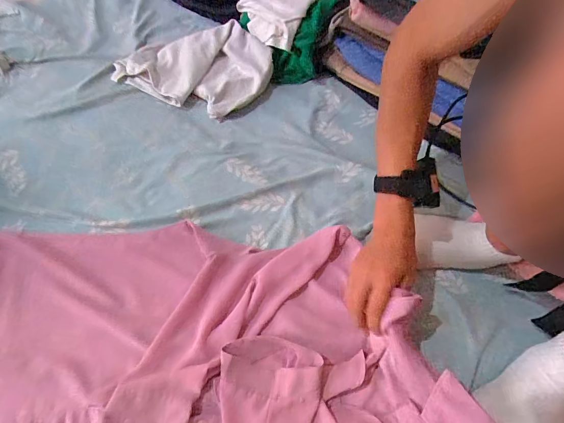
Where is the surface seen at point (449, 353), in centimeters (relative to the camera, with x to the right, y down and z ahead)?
(23.4, 19.9, 46.7)

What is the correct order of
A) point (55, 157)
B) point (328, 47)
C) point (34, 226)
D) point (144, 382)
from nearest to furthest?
point (144, 382) → point (34, 226) → point (55, 157) → point (328, 47)

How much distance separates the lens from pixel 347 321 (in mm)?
477

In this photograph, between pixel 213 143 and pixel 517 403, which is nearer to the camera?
pixel 517 403

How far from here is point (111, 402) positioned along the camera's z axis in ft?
1.331

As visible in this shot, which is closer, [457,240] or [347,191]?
[457,240]

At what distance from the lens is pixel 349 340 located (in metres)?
0.463

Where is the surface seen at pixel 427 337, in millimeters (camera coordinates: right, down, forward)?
(208, 180, 477)

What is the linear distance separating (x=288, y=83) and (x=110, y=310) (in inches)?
21.21

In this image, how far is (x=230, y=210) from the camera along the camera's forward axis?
559 mm

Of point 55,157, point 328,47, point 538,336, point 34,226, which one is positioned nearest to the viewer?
point 538,336

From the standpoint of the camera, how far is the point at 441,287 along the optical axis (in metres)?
0.514

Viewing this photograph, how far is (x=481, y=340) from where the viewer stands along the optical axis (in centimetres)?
48.0

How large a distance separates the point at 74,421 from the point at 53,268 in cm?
20.9

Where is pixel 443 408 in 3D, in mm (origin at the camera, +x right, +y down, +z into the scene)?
(194, 238, 401)

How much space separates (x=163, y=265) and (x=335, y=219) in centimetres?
28.5

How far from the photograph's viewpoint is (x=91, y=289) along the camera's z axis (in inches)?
19.10

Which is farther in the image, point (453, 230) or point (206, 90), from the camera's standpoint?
point (206, 90)

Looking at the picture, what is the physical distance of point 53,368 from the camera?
0.441m

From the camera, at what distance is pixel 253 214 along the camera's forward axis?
56.1cm

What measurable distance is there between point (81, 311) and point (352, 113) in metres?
0.588

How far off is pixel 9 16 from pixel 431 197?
92.2 centimetres

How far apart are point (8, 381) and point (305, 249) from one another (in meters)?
0.426
